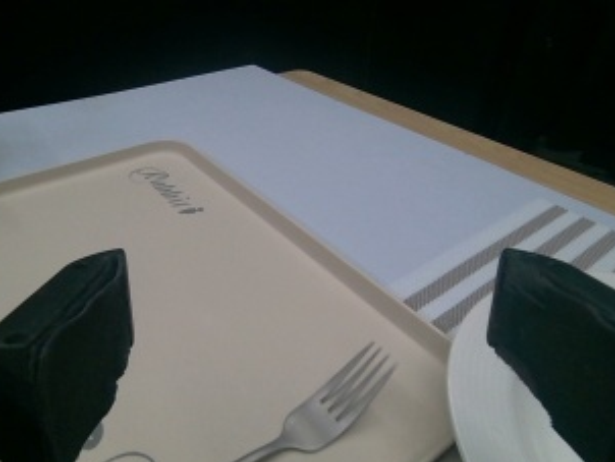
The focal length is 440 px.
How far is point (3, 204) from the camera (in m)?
0.379
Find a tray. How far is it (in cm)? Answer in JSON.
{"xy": [257, 310], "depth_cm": 27.7}
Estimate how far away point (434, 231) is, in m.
0.350
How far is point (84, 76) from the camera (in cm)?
68.2
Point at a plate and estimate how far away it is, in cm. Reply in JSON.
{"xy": [518, 454], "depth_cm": 17.6}
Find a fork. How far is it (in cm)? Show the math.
Pixel: (326, 414)
Endpoints: (287, 418), (315, 451)
Span in pixels = √((315 − 287)² + (451 − 418)²) = 43 px
Physical span ≈ 2.0 cm
Depth = focal length × physical span ÷ span in pixels = 440 × 2.0 ÷ 43 = 20.5 cm
